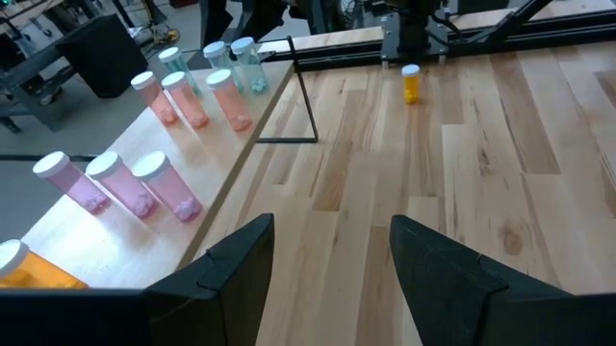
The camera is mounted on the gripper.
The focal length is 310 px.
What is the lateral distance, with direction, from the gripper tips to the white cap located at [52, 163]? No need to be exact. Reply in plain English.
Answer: Estimate: 23 centimetres left.
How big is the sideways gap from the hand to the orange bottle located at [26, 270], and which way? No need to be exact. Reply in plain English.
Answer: About 19 centimetres left, I think.
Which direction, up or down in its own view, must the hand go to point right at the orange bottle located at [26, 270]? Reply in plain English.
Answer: Down.
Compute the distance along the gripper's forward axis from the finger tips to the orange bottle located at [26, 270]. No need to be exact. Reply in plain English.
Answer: 7 centimetres in the pointing direction.
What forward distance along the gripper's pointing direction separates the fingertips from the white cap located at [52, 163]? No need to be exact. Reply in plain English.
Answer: The white cap located at [52, 163]: 15 centimetres.
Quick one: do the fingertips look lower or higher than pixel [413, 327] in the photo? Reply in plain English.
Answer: The fingertips are higher in the photo.
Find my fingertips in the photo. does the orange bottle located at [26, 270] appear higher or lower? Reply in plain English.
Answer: The orange bottle located at [26, 270] is lower in the photo.
